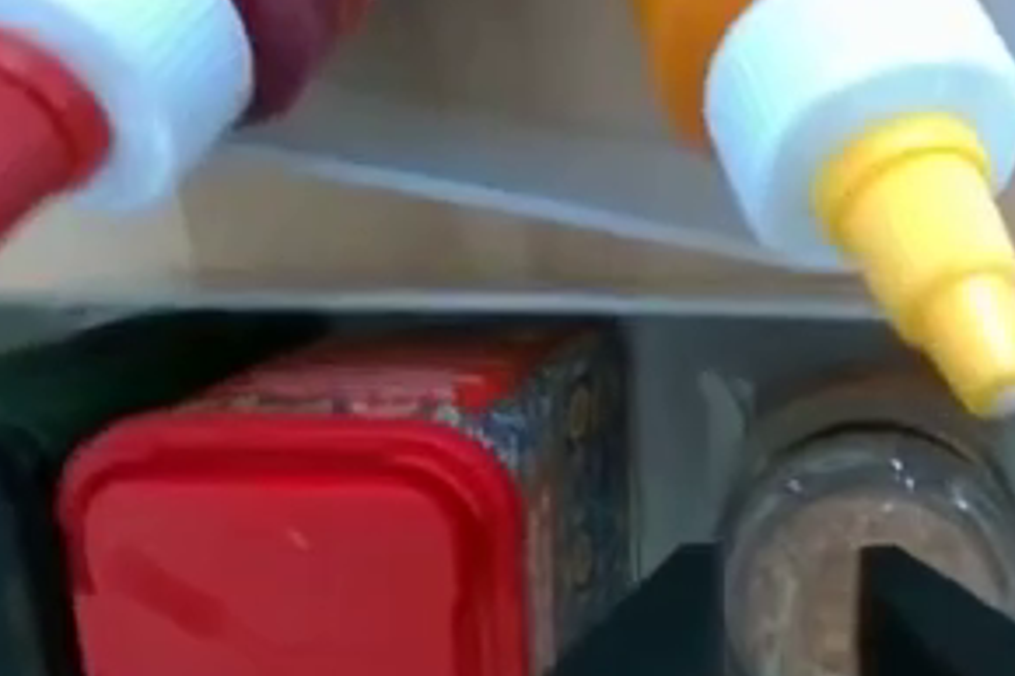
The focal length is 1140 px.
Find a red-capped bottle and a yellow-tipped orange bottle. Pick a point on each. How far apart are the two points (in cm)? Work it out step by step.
Red-capped bottle: pixel (120, 5), depth ≈ 9.6 cm
Yellow-tipped orange bottle: pixel (834, 68), depth ≈ 9.4 cm
Difference in the image plane ≈ 6.1 cm
Depth difference = 9.6 - 9.4 = 0.2 cm
Total distance = √(difference in the image plane² + depth difference²) = √(6.1² + 0.2²) = 6.1 cm
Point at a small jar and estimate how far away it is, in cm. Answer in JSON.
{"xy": [873, 474], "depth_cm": 12.7}
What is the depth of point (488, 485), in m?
0.111
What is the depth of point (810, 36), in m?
0.096
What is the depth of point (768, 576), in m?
0.133
